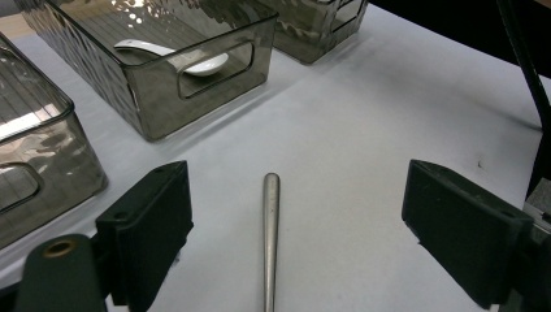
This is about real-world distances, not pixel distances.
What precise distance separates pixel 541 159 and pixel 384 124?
0.571ft

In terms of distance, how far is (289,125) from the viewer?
11.07 inches

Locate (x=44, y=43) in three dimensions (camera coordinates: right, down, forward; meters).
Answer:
(-0.253, -0.124, 0.307)

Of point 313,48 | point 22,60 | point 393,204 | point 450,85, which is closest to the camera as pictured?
point 22,60

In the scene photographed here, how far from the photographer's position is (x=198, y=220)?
0.21 metres

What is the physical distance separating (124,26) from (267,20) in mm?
209

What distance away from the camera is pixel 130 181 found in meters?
0.22

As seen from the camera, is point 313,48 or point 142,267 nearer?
point 142,267

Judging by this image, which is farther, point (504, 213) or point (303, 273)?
point (303, 273)

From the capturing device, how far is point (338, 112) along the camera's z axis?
30.5cm

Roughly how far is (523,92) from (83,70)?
535 millimetres

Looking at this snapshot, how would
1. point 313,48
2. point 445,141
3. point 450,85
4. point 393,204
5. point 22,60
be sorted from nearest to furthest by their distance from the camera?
point 22,60 < point 393,204 < point 445,141 < point 313,48 < point 450,85

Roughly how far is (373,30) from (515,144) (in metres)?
0.25

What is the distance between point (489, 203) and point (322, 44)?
0.31 m

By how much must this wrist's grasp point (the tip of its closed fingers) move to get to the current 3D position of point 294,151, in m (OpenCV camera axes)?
(0.008, -0.012, 0.147)

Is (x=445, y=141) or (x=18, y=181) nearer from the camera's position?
(x=18, y=181)

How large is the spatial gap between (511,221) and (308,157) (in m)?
0.20

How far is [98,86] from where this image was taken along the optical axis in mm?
254

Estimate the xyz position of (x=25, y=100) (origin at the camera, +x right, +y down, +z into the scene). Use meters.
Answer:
(-0.223, -0.050, 0.250)

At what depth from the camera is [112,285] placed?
6.6 centimetres

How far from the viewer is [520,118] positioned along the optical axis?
0.35 metres

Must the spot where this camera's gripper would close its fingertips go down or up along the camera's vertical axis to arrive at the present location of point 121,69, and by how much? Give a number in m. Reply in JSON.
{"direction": "up", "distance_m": 0.066}

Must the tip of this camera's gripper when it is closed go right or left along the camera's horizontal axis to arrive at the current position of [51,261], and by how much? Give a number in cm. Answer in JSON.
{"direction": "left", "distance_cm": 5.5}

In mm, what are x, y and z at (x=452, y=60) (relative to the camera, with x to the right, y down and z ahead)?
(265, -143, 417)

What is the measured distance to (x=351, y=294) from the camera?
188mm

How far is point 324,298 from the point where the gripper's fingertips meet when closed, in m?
0.11

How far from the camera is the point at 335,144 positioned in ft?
0.90
